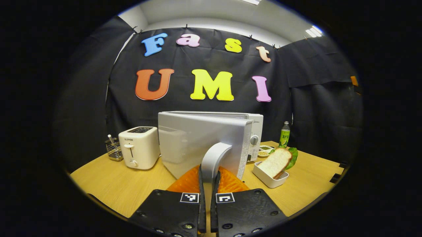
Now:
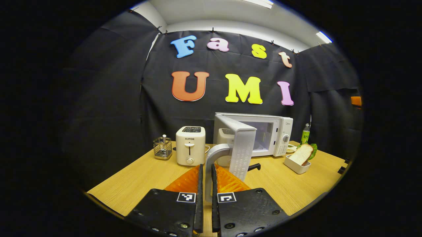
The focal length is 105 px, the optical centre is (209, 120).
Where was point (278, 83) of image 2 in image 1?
[253, 77]
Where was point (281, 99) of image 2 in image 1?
[256, 95]
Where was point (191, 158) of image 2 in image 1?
[134, 161]
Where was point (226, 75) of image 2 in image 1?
[192, 71]
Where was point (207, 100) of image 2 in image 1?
[171, 99]
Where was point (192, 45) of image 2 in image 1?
[162, 42]
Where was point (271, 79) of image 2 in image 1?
[245, 74]
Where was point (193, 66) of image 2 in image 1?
[159, 64]
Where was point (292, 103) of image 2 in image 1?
[269, 99]
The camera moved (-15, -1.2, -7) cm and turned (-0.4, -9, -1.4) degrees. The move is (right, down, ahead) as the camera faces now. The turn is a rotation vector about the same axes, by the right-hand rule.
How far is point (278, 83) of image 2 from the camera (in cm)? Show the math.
Match in image 1: (253, 77)
Lens distortion: too large to triangulate
Depth by eye ≈ 81.8 cm
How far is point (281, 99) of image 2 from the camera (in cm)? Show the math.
Match in image 1: (256, 95)
Lens distortion: too large to triangulate
Depth by eye ≈ 82.3 cm
